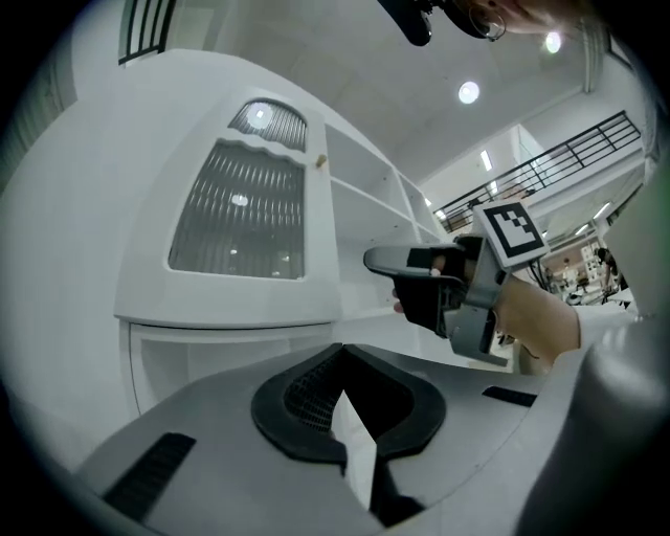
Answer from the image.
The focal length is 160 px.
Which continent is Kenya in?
Kenya is in Africa.
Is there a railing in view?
Yes, a dark one on the upper level.
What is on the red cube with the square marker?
The cube is white, with a black-and-white pattern.
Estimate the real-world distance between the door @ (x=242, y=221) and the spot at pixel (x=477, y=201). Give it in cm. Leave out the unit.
552.3
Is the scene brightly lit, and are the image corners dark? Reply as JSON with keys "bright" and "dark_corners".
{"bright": true, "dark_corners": true}
